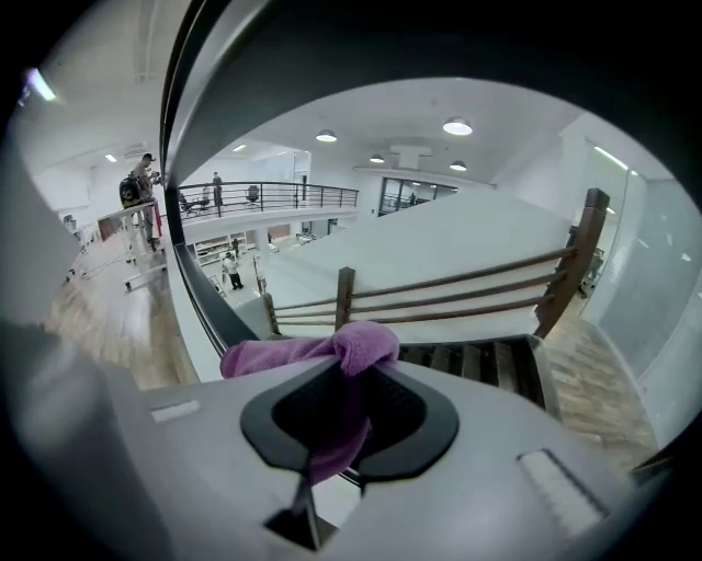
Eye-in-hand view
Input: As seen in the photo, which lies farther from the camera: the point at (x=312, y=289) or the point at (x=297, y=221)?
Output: the point at (x=297, y=221)
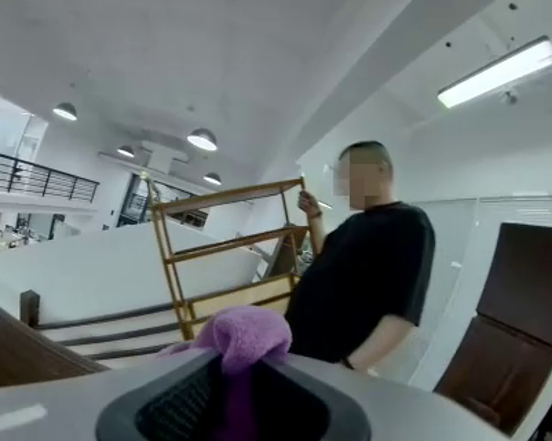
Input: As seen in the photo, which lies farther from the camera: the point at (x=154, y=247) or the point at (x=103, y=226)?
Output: the point at (x=103, y=226)
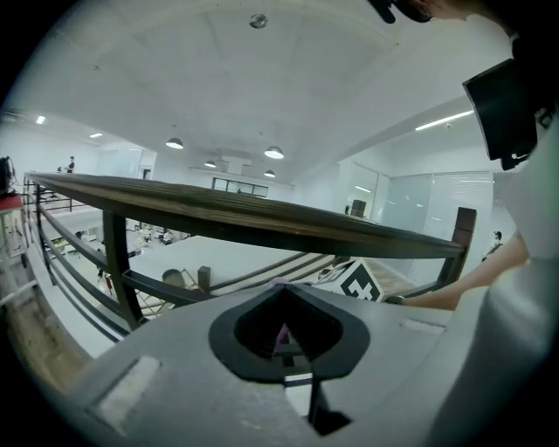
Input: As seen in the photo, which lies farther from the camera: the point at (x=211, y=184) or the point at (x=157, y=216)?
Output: the point at (x=211, y=184)
